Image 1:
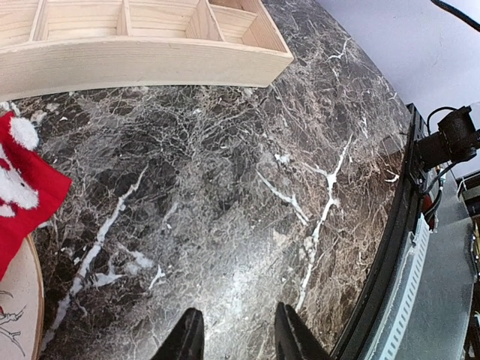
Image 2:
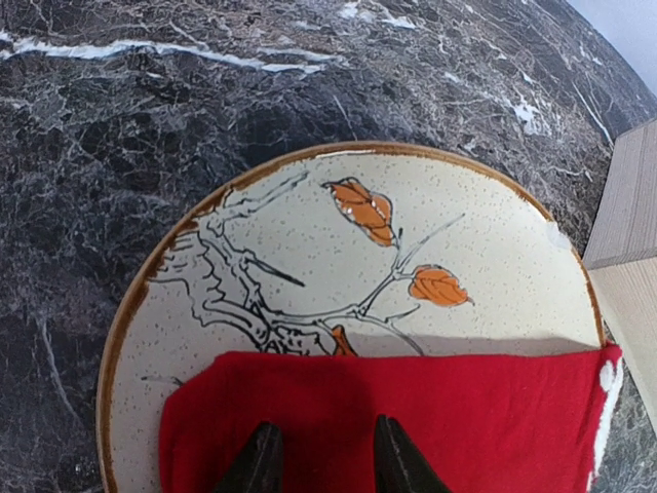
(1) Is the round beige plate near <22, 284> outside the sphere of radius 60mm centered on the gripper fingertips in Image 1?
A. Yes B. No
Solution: A
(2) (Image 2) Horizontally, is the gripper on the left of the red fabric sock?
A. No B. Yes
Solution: B
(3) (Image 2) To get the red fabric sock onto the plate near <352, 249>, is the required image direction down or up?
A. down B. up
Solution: B
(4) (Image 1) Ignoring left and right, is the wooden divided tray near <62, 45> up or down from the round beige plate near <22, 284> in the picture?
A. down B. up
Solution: B
